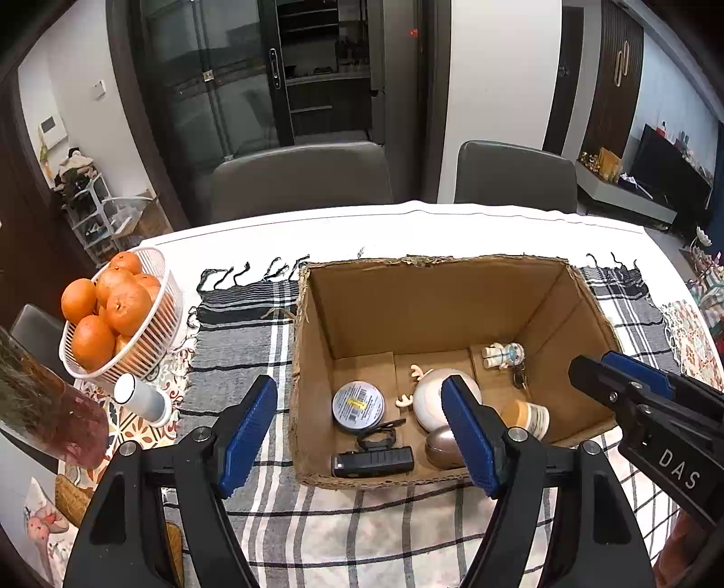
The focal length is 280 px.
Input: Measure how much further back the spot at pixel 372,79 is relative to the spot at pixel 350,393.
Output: The difference in camera distance, the spot at pixel 372,79 minus the spot at pixel 350,393, is 80.4 centimetres.
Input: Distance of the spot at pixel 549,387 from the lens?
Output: The distance from the camera to the spot at pixel 549,387 comes out to 23.3 centimetres.
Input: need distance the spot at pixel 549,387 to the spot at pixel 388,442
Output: Straight-line distance, the spot at pixel 549,387 to the spot at pixel 388,442: 17.7 centimetres.
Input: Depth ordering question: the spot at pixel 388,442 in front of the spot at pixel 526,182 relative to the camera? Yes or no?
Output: yes
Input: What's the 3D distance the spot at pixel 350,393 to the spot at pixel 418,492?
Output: Taking depth into account, the spot at pixel 350,393 and the spot at pixel 418,492 are 12.4 centimetres apart.
